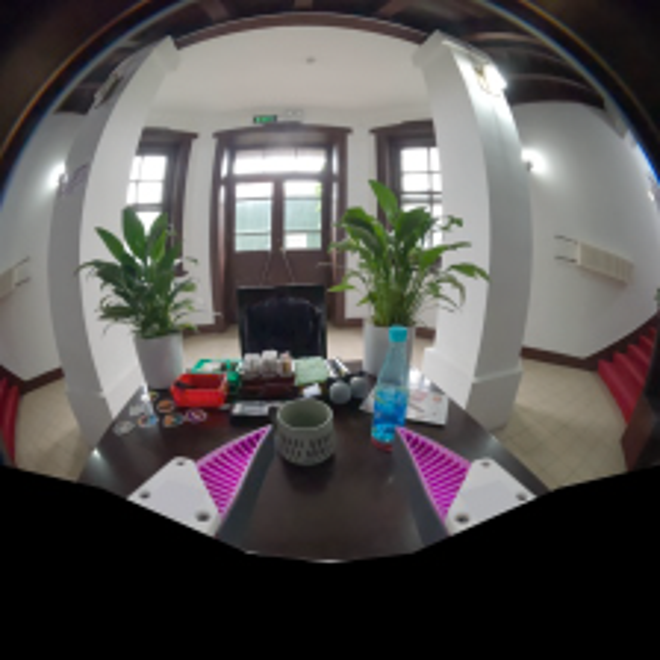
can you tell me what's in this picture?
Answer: it's a wide fisheye view of a dark table with a cup, a bottle and assorted small items on it, with two potted plants, white pillars and a wooden door behind.
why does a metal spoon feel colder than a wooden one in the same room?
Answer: metal conducts heat away from your hand faster than wood does.
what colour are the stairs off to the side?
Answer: the stairs are red.
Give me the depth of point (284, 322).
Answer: 125 centimeters.
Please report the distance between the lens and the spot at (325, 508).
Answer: 32 centimeters.
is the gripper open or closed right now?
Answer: it's open
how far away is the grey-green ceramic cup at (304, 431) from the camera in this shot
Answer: 38 centimeters.
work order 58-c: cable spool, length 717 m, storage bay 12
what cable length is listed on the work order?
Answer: 717 m
